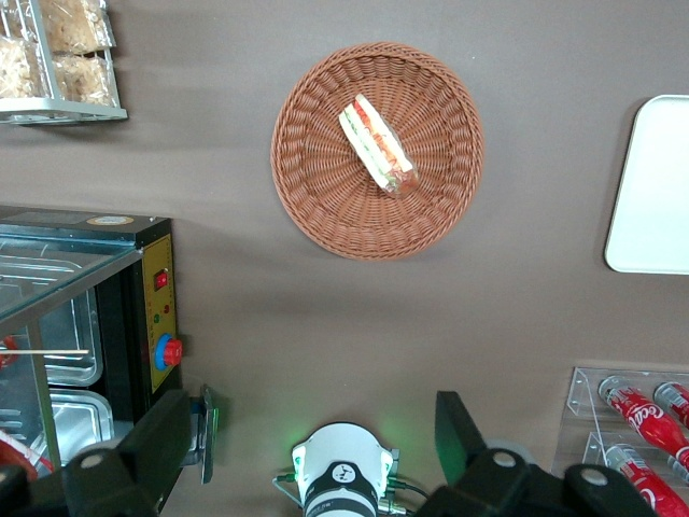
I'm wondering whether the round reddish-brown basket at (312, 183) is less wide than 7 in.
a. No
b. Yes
a. No
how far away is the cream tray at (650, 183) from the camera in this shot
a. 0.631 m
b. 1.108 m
a. 0.631 m
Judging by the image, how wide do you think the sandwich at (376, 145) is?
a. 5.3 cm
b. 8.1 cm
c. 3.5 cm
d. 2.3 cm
a. 5.3 cm
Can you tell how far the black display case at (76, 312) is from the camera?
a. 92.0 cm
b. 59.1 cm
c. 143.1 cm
b. 59.1 cm
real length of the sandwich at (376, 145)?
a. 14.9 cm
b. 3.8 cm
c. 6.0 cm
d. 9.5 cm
a. 14.9 cm
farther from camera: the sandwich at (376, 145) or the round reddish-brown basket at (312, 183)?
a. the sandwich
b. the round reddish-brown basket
b. the round reddish-brown basket
